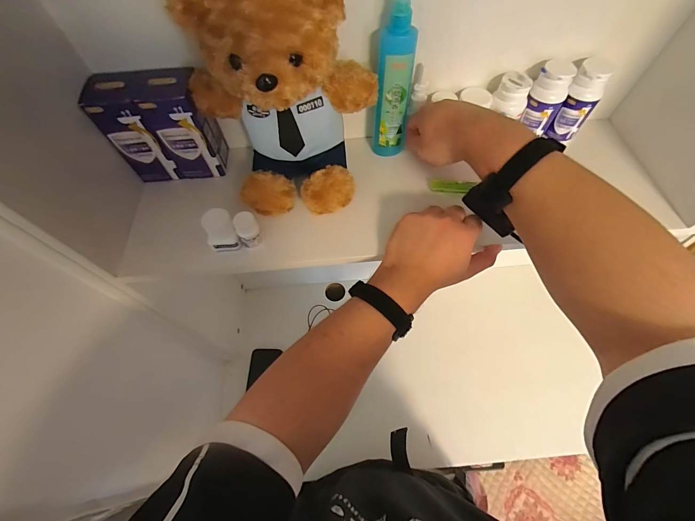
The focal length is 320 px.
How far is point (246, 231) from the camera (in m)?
0.382
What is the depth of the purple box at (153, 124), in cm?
42.1
